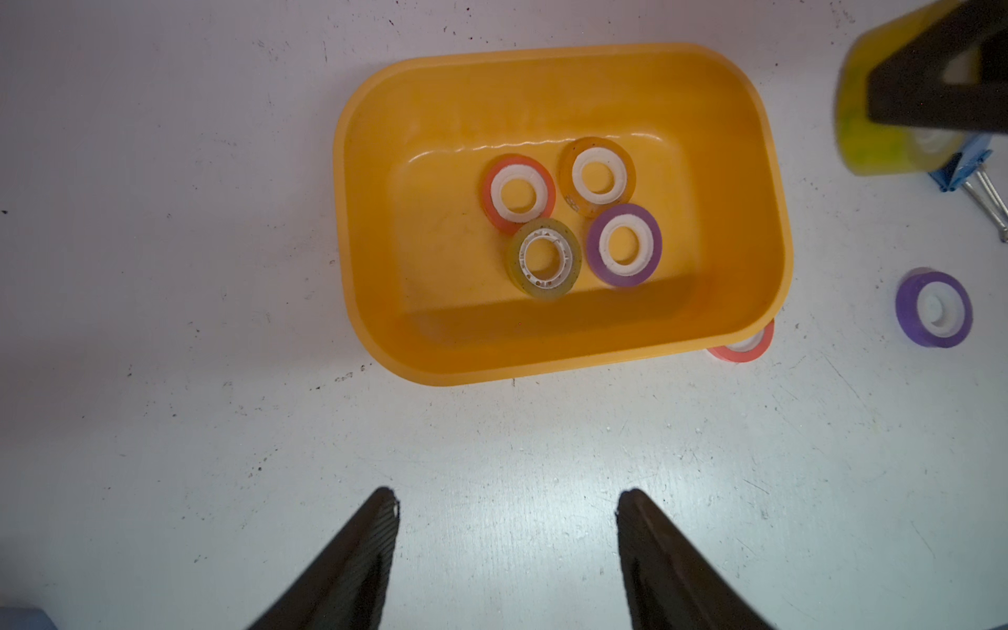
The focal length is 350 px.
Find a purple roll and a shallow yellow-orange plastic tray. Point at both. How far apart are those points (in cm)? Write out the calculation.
Purple roll: at (625, 215), depth ≈ 24.6 cm
Shallow yellow-orange plastic tray: at (442, 318), depth ≈ 24.3 cm
Difference in the image plane ≈ 14.3 cm
Depth difference = 24.6 - 24.3 = 0.3 cm
Distance = sqrt(difference in the image plane^2 + depth difference^2) = sqrt(14.3^2 + 0.3^2) = 14.3 cm
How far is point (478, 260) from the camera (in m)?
0.249
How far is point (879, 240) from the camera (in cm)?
27.4
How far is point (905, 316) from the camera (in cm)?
26.6
